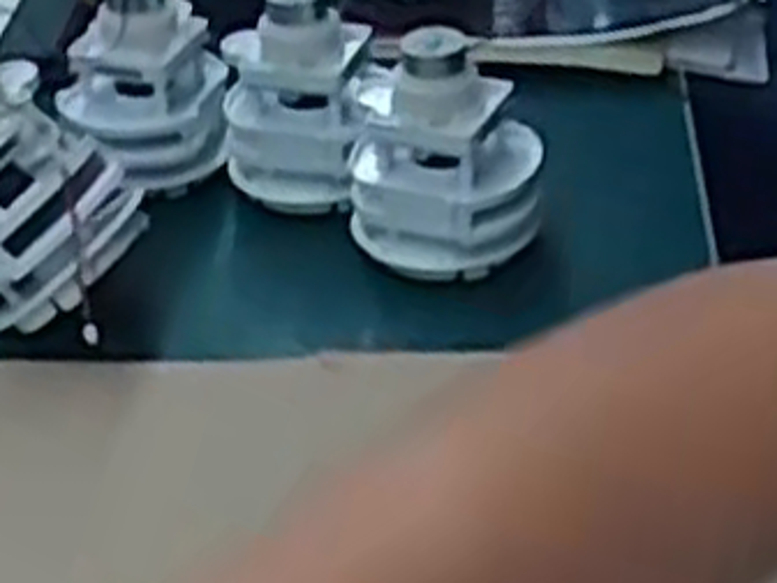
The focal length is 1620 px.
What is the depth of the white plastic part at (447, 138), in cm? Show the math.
Edge pixels: (447, 26), (447, 282)
Real size ≈ 9.4 cm
Apparent size = 282 − 26 = 256 px
Distance from the camera = focal length × real size / apparent size = 1620 × 9.4 / 256 = 59.5 cm
